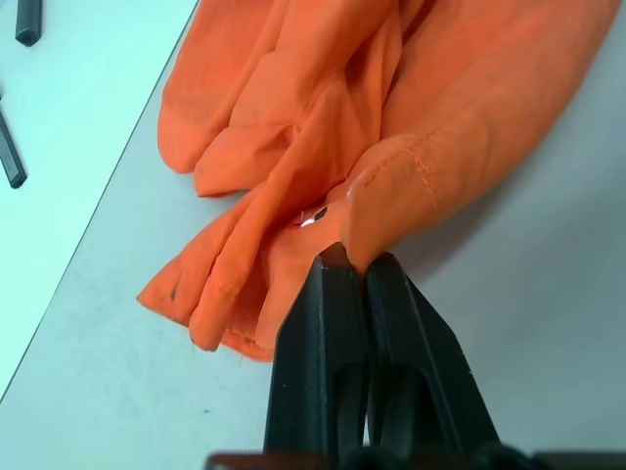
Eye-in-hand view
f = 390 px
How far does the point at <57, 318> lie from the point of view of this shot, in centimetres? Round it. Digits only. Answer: 27
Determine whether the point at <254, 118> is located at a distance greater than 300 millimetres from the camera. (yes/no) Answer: No.
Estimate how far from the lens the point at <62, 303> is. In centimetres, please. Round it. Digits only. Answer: 27
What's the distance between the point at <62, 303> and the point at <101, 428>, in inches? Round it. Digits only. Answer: 4
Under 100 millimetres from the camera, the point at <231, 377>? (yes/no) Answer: No.
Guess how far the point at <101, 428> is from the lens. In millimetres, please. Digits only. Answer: 235
